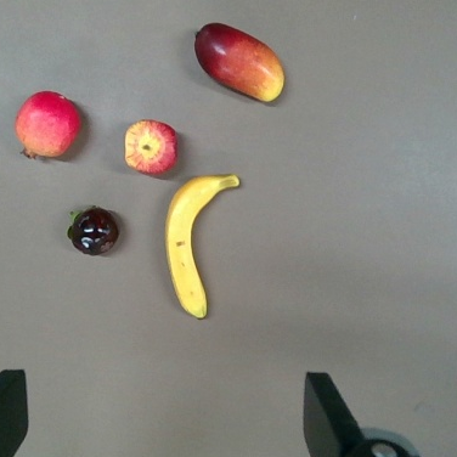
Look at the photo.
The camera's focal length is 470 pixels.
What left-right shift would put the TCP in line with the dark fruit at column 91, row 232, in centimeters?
11.7cm left or so.

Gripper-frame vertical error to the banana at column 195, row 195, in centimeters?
It's 5.5cm up.

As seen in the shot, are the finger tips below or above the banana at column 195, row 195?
The finger tips appear below the banana at column 195, row 195 in the shot.

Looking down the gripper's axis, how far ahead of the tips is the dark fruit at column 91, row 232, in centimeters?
41.8cm along the approach axis.

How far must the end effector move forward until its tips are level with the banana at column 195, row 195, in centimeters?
That'd be 43.2cm.

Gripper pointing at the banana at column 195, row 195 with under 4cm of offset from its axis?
No.

